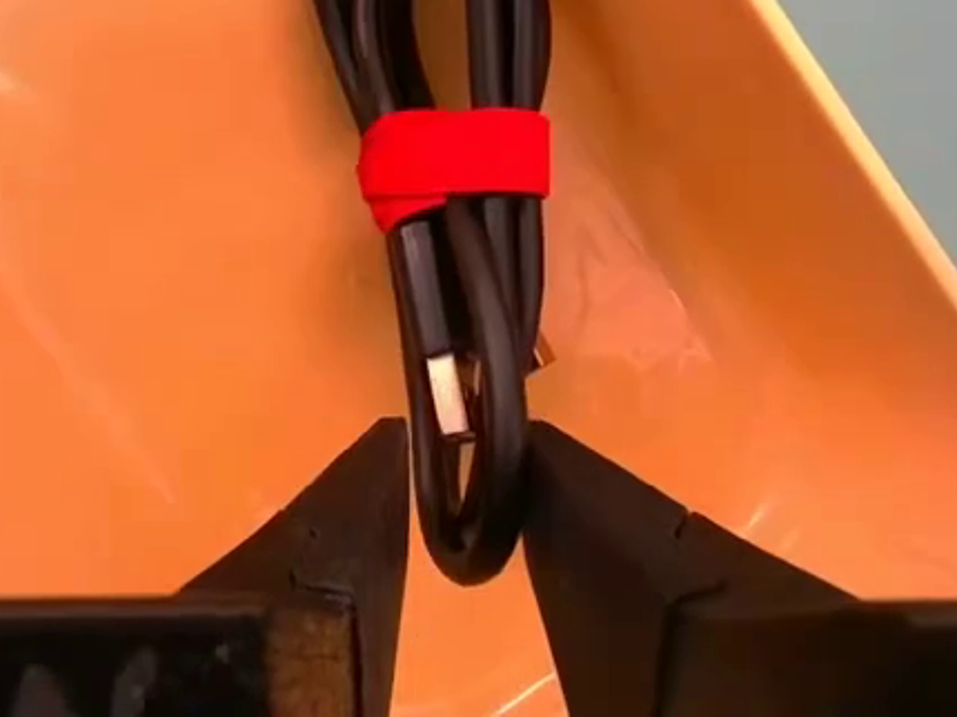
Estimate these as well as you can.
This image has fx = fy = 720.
Measured only along the gripper's pointing direction, how far away from the fingertips is the red strap? Measure in millimetres. No need to be exact. Don't use digits. seven millimetres
Follow the gripper's pointing line: does it get within 40 millimetres of the orange tray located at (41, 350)? Return a boolean. false
Is the red strap on the gripper's line, within 30 millimetres? Return a boolean. false
